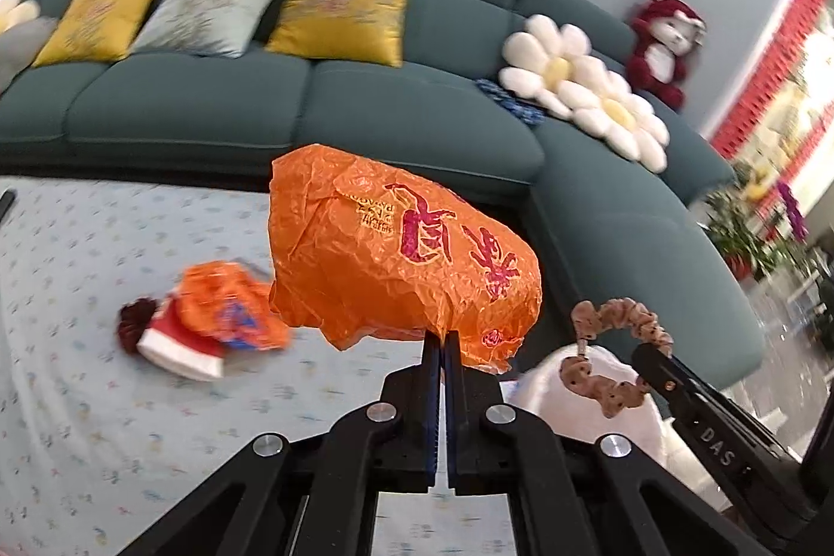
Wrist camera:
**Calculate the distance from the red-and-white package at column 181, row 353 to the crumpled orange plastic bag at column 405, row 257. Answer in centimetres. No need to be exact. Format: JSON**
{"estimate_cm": 30}

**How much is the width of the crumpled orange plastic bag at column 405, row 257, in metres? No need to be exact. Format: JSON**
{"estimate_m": 0.06}

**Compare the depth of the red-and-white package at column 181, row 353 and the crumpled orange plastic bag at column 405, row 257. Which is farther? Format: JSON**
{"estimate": "red-and-white package"}

